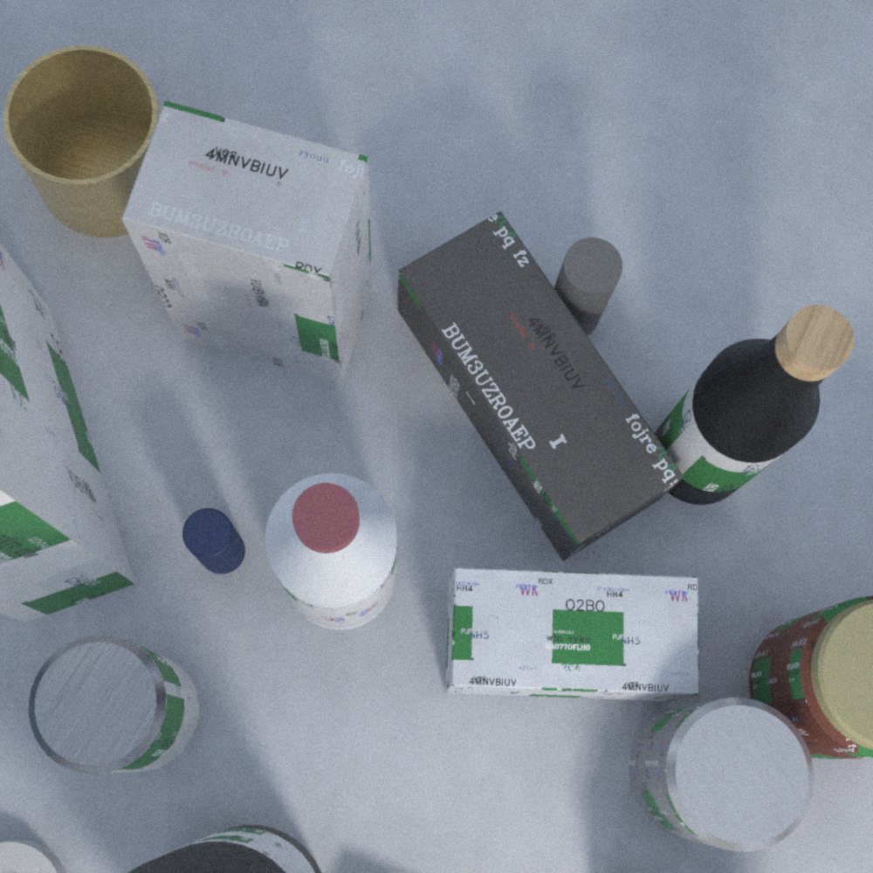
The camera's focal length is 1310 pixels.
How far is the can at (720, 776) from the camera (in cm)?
63.3
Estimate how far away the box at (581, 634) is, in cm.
69.4
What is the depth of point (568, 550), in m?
0.744
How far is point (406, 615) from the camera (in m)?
0.765
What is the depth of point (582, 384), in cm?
73.0
